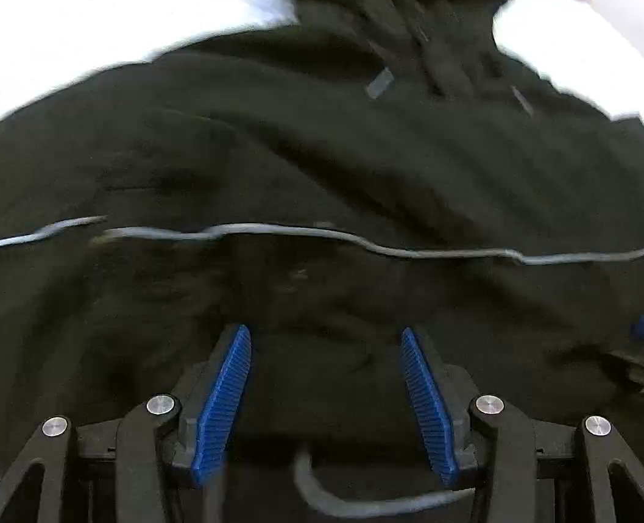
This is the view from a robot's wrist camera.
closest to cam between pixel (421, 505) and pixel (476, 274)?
pixel (421, 505)

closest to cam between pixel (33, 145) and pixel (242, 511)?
pixel (242, 511)

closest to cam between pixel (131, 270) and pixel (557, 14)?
pixel (131, 270)

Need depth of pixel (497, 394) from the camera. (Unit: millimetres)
152 mm

